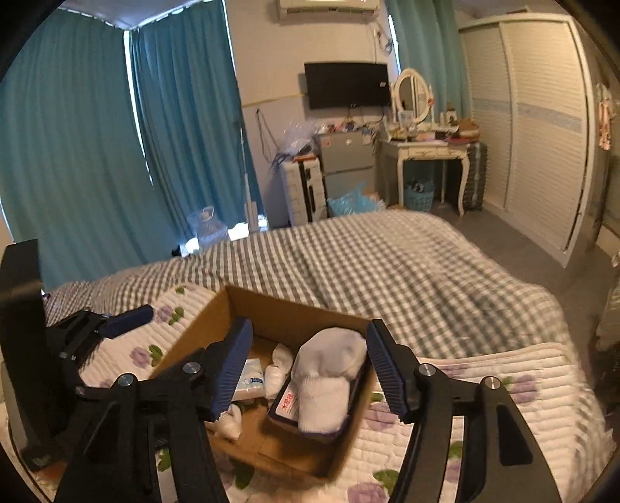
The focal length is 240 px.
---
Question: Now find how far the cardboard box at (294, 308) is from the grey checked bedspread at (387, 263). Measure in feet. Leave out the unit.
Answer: 0.8

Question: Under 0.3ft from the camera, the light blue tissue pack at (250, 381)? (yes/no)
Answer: no

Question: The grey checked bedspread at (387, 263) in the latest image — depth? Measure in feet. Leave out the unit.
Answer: 1.5

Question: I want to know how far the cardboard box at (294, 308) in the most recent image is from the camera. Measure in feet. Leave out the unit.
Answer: 0.9

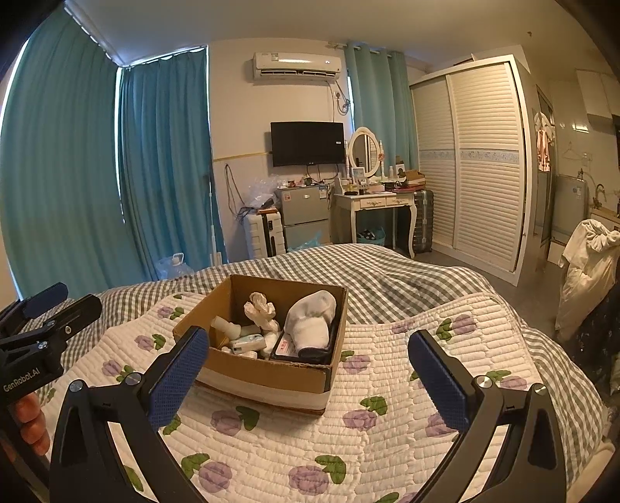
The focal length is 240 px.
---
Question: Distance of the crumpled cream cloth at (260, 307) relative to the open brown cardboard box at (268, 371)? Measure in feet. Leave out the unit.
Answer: 0.5

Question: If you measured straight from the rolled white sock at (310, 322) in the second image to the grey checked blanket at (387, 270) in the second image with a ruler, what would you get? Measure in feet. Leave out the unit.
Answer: 1.1

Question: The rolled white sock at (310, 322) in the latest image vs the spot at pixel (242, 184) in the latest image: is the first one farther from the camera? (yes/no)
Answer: no

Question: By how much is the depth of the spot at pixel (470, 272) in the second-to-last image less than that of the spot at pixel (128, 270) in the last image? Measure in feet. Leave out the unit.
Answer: 4.2

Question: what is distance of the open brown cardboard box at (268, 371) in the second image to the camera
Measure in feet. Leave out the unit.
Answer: 0.8

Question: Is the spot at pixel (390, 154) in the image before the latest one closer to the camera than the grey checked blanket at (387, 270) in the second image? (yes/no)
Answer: no

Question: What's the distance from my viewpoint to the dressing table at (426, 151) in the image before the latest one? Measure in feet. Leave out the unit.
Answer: 5.3

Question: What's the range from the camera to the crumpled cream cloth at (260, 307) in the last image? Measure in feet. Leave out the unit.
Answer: 1.3

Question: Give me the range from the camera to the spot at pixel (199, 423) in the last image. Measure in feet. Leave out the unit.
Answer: 0.8

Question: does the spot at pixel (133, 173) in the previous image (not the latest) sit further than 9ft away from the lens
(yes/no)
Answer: no

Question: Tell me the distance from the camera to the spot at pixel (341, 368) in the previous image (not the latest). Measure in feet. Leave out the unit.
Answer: 0.7

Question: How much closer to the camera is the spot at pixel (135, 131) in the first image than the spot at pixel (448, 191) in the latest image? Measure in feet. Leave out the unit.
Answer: 2.5

